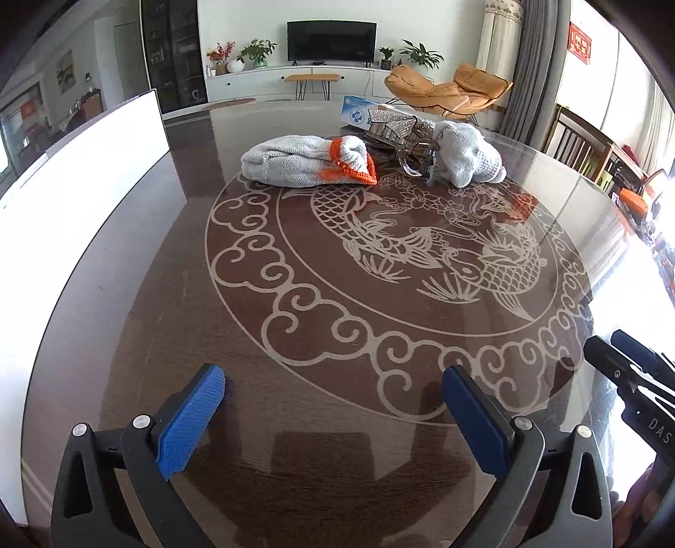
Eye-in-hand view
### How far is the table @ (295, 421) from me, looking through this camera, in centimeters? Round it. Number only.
10

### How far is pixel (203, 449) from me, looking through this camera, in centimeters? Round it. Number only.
9

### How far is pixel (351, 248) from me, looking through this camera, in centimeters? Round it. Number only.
16

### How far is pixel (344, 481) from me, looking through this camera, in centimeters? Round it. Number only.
9

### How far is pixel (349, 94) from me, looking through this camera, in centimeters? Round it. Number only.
201

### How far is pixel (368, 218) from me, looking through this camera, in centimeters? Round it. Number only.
18

